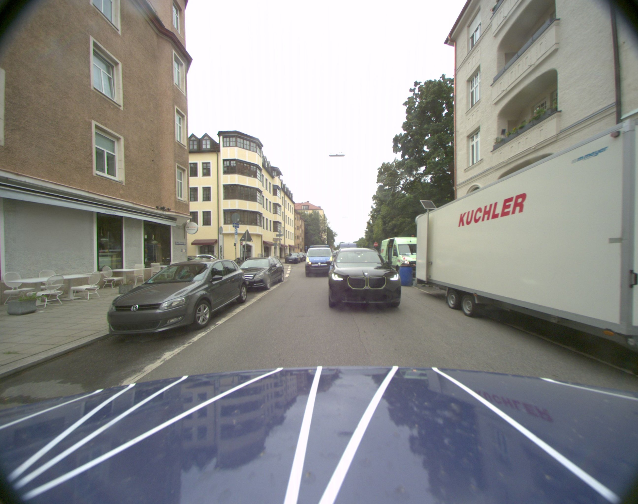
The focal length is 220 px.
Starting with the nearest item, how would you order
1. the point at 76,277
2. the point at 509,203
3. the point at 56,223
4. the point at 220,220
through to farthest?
the point at 509,203, the point at 56,223, the point at 76,277, the point at 220,220

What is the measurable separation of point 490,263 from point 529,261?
0.91 m

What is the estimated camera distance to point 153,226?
12.8m

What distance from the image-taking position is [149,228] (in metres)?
14.2

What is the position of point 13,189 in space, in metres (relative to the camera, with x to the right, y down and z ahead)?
(-9.16, -1.94, 6.70)

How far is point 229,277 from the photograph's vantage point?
6.46m

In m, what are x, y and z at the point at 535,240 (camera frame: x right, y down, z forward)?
(3.30, -0.21, 3.44)

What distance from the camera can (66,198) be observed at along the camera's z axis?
26.4 ft

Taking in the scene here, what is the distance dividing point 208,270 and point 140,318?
183cm

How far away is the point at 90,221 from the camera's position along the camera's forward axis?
8.81 metres

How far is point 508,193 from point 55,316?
36.0ft

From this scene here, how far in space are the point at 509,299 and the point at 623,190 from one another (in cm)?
209

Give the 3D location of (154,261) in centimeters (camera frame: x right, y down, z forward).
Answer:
(-1059, 45, 1432)

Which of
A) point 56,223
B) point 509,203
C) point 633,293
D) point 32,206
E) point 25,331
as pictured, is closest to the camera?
point 633,293

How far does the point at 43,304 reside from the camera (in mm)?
6469

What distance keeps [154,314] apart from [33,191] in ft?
24.8

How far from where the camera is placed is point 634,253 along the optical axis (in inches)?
90.9

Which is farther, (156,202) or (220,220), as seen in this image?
(220,220)

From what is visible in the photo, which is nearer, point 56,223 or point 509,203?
point 509,203

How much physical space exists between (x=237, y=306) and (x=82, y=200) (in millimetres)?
7562

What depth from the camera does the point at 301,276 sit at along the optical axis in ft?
50.9

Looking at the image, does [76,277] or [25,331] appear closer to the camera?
[25,331]

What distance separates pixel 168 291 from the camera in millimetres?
4702
